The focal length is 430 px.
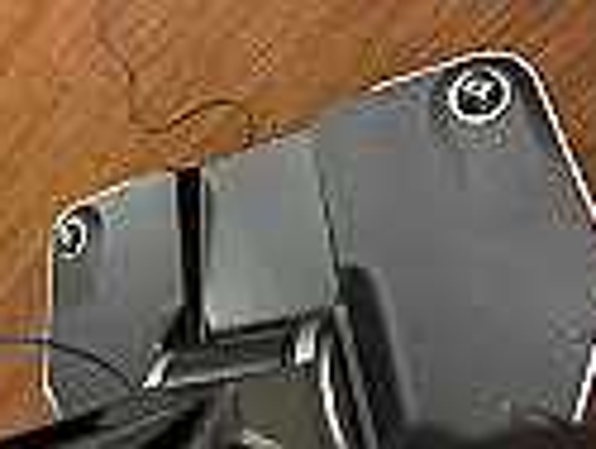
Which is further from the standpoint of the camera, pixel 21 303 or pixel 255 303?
pixel 21 303

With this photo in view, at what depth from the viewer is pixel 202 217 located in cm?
54.3

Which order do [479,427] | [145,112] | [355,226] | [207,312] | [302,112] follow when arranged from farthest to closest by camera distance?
[145,112] > [302,112] > [207,312] > [355,226] > [479,427]

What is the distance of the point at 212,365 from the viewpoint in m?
0.37

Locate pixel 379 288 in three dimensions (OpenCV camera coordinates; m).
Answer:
(0.078, 0.062, 0.412)

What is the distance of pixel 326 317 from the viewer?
44.4 cm

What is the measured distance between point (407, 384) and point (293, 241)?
189 mm

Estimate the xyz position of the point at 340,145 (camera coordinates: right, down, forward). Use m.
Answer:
(0.047, -0.085, 0.466)

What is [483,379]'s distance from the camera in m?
0.37

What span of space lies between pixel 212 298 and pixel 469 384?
291 millimetres

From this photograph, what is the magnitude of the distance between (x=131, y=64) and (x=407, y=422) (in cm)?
89.1

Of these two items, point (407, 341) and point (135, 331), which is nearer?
point (407, 341)

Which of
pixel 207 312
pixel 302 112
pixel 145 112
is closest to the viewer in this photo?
pixel 207 312

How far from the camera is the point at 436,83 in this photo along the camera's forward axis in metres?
0.43

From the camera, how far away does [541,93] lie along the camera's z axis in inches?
15.59

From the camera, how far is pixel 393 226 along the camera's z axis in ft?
1.39

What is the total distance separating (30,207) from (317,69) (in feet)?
2.38

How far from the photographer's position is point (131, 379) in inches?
20.10

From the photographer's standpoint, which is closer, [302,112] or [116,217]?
[116,217]

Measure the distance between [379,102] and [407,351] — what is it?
0.831 ft

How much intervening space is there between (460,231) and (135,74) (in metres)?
0.80

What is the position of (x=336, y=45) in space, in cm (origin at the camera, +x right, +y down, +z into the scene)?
(6.8, -32.0, 76.7)

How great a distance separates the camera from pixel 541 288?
1.208 ft
